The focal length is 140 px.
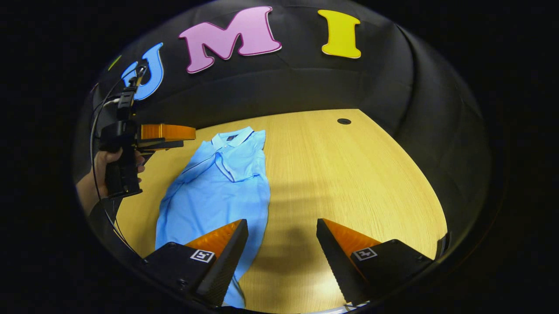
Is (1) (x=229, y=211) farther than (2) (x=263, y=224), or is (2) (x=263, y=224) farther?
(1) (x=229, y=211)

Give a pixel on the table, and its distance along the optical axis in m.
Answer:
(349, 182), 0.259 m

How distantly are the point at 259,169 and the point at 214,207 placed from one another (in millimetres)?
144

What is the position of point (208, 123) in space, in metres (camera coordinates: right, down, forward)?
(-0.359, -0.209, 0.611)

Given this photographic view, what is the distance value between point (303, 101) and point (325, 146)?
11.42 inches

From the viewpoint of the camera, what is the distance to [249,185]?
11.77 inches

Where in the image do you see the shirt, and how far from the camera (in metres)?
(218, 187), 0.310 metres

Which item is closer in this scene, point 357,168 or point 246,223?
point 246,223

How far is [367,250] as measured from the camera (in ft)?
0.197

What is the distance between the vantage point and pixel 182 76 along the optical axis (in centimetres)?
35.0

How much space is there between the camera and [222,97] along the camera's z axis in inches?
19.34

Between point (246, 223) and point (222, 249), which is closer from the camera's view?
point (222, 249)

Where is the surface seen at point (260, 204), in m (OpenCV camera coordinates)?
(-0.038, 0.097, 0.256)

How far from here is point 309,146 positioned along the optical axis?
1.236 feet

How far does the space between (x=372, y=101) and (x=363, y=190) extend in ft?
1.677

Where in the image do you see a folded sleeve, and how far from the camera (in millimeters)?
(236, 168), 347 millimeters

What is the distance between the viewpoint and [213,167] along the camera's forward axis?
374 mm

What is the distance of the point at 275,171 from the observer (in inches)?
12.83

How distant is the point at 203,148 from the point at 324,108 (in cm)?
53.5

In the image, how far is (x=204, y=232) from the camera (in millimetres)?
217
